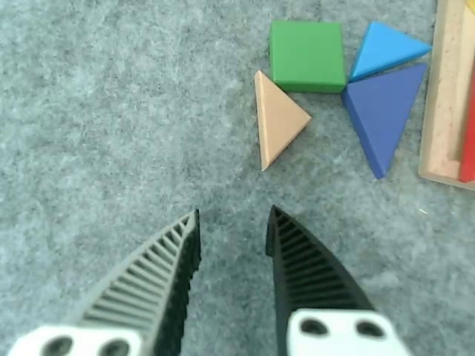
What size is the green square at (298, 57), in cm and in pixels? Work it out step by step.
Actual size ≈ 3.5 cm
Opposite edges: (270, 57), (343, 57)
Apparent size = 343 − 270 = 73 px
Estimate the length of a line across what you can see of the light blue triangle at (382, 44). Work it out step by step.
Actual size ≈ 2.5 cm
Opposite edges: (374, 21), (391, 67)
Apparent size = √((391 − 374)² + (67 − 21)²) = 49 px
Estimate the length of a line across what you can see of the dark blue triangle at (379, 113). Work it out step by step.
Actual size ≈ 3.0 cm
Opposite edges: (343, 100), (404, 122)
Apparent size = √((404 − 343)² + (122 − 100)²) = 65 px
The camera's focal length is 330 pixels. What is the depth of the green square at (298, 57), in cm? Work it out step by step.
Distance = focal length × actual size ÷ apparent size = 330 × 3.5 ÷ 73 = 15.8 cm
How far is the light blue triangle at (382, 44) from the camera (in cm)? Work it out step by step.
Distance = focal length × actual size ÷ apparent size = 330 × 2.5 ÷ 49 = 16.8 cm
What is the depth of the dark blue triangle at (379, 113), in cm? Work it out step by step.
Distance = focal length × actual size ÷ apparent size = 330 × 3.0 ÷ 65 = 15.2 cm
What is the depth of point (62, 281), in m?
0.136
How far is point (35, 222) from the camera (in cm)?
14.1
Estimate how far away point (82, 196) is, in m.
0.145
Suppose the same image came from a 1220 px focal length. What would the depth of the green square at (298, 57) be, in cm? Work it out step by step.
Distance = focal length × actual size ÷ apparent size = 1220 × 3.5 ÷ 73 = 58.5 cm
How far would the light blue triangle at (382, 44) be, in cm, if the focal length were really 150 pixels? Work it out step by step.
Distance = focal length × actual size ÷ apparent size = 150 × 2.5 ÷ 49 = 7.7 cm
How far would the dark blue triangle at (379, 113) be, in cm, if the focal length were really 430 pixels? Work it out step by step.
Distance = focal length × actual size ÷ apparent size = 430 × 3.0 ÷ 65 = 19.8 cm
